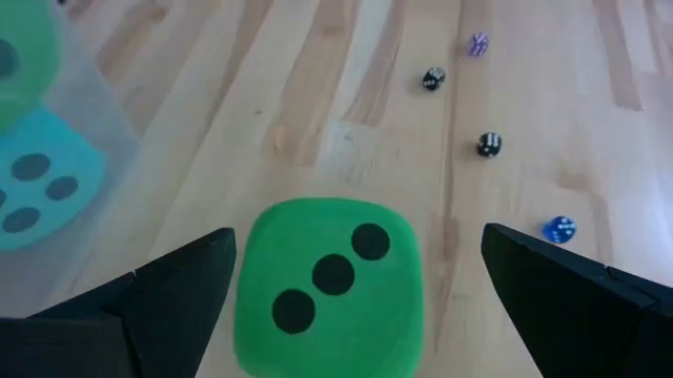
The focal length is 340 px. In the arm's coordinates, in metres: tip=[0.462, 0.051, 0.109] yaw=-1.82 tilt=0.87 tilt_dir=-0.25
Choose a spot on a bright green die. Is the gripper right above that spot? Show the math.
Bright green die: pixel (327, 286)
Where the gripper would land: (359, 275)
Error right in the picture ≈ -0.012 m
Error up in the picture ≈ -0.004 m
Picture right, in the arm's axes = (cos(yaw), sin(yaw)) = (cos(-1.82), sin(-1.82)) = (-0.247, -0.969)
Picture up, in the arm's axes = (-sin(yaw), cos(yaw)) = (0.969, -0.247)
Move = error right · picture right + error up · picture up = -0.012 · (-0.247, -0.969) + (-0.004) · (0.969, -0.247) = (-0.001, 0.013) m
Target = tip + move = (0.462, 0.051) + (-0.001, 0.013) = (0.461, 0.064) m
Length of the move = √((-0.001)² + 0.013²) = 0.013 m
Lined up (within 0.02 m)? 0.013 < 0.02, so yes
